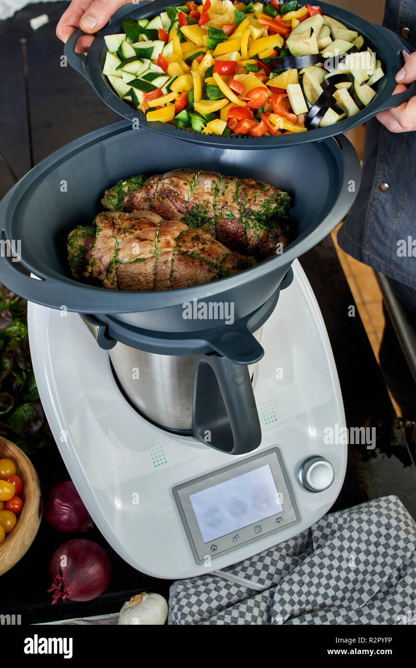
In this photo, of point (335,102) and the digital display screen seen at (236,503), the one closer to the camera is point (335,102).
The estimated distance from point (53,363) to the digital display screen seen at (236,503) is 25.6 cm.
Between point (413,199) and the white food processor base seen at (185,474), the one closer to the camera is the white food processor base seen at (185,474).
